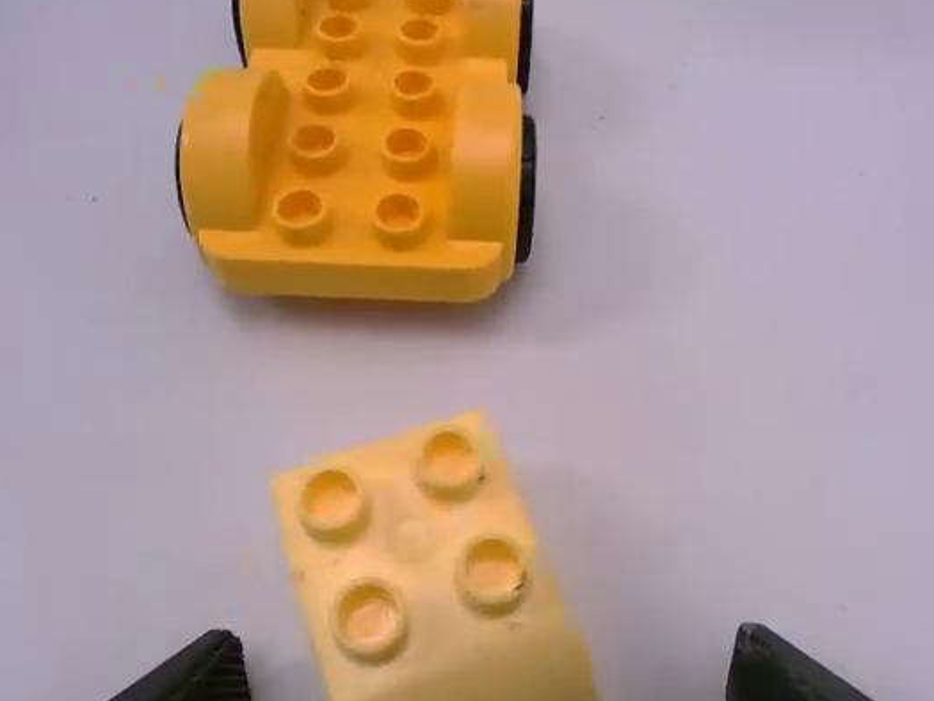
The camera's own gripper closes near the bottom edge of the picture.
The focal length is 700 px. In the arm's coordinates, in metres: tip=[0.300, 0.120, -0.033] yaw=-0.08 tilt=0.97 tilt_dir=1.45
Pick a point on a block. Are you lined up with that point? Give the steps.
Block: pixel (411, 543)
Where the gripper would land if lowered vertically: (485, 667)
Gap right in the picture ≈ -0.010 m
Gap up in the picture ≈ 0.013 m
Picture right, in the arm's axes = (cos(yaw), sin(yaw)) = (cos(-0.08), sin(-0.08)) = (0.997, -0.080)
Picture up, in the arm's axes = (-sin(yaw), cos(yaw)) = (0.080, 0.997)
Move = gap right × picture right + gap up × picture up = -0.010 × (0.997, -0.080) + 0.013 × (0.080, 0.997) = (-0.009, 0.014) m
New position = tip + move = (0.300, 0.120) + (-0.009, 0.014) = (0.291, 0.134) m
Length of the move = √((-0.009)² + 0.014²) = 0.017 m
Lined up (within 0.02 m)? 0.017 < 0.02, so yes
